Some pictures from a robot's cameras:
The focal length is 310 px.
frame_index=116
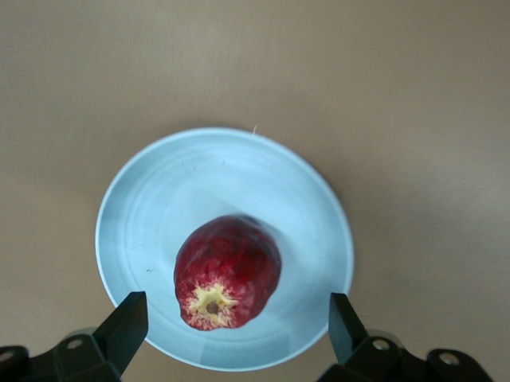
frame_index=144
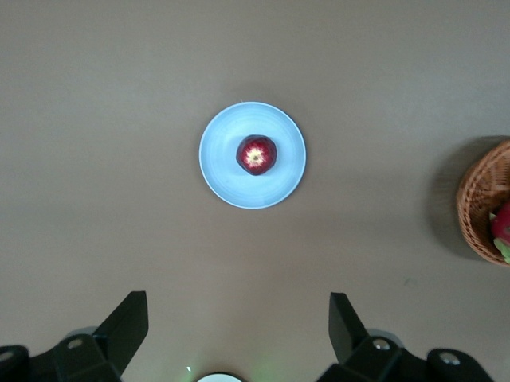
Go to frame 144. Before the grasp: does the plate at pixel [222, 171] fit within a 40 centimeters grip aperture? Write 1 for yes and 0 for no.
1
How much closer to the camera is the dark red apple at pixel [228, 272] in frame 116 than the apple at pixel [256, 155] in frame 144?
34 centimeters
